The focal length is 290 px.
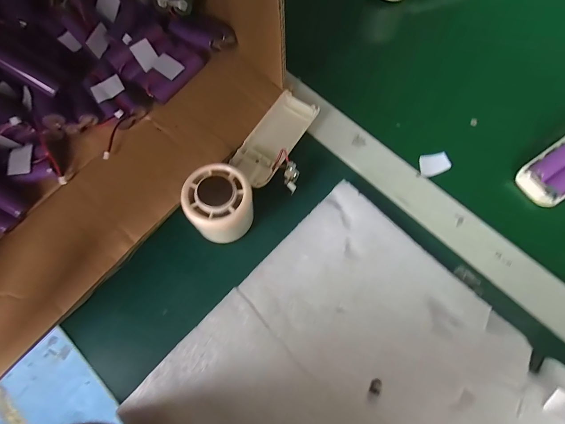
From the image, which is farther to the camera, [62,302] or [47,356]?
[47,356]

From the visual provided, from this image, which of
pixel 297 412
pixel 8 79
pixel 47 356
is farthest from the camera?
pixel 47 356

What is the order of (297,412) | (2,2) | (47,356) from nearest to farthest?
(297,412) < (2,2) < (47,356)

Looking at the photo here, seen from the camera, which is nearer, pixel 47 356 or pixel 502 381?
pixel 502 381

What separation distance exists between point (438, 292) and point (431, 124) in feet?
0.768

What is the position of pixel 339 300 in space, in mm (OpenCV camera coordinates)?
(50, 76, 254)

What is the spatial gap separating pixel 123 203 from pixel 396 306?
271 millimetres

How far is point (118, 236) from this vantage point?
0.900ft

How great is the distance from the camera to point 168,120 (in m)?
0.314

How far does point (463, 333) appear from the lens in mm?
245

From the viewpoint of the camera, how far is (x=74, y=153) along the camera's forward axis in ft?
0.990

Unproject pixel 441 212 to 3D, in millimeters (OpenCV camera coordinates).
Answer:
(155, 0, 287)

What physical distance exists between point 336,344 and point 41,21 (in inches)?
15.47

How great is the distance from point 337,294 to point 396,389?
8.7 centimetres

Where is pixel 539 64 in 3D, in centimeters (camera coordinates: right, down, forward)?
(29.2, -16.7, 33.4)

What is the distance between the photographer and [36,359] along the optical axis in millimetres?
922

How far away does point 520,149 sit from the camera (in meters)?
0.350

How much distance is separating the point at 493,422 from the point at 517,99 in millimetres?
339

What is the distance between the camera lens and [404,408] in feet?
0.769

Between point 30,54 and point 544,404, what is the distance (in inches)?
21.49

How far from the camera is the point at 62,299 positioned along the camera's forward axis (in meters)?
0.262

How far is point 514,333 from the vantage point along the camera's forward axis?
9.60 inches
